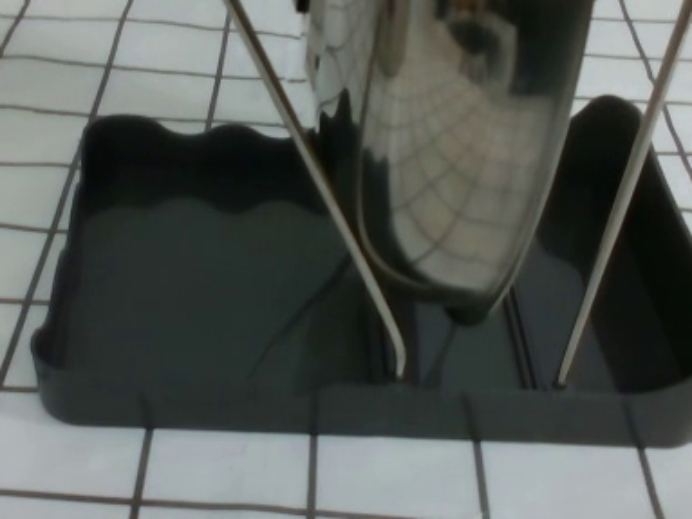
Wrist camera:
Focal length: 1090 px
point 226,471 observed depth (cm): 31.5
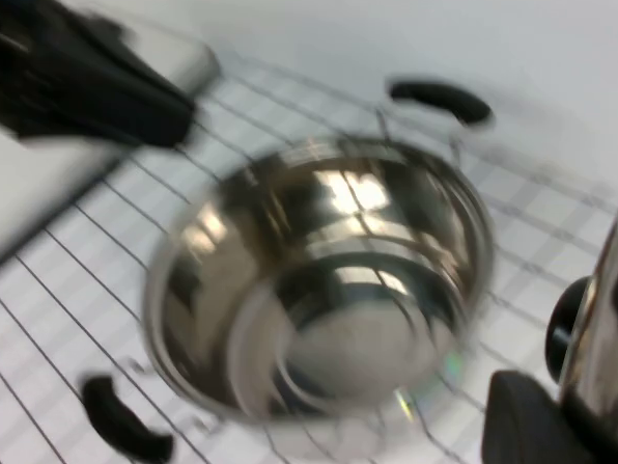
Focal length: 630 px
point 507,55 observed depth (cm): 47.6
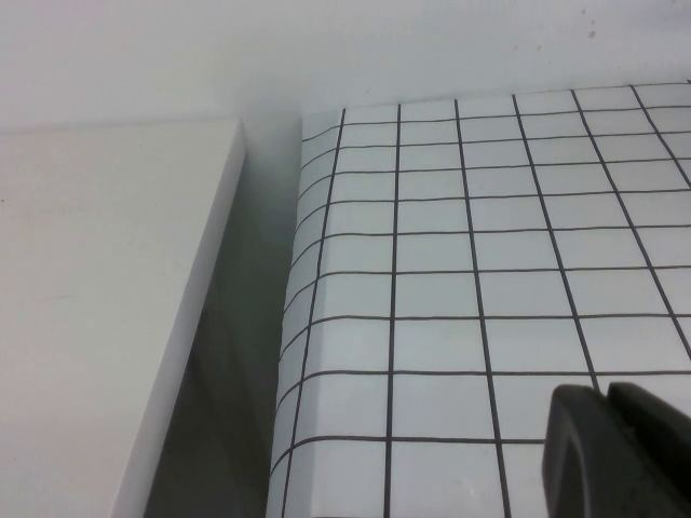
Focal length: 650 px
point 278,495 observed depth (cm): 29.1
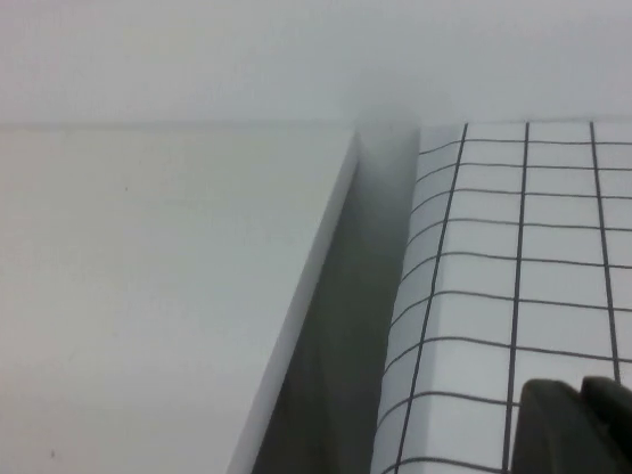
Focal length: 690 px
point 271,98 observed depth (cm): 60.4
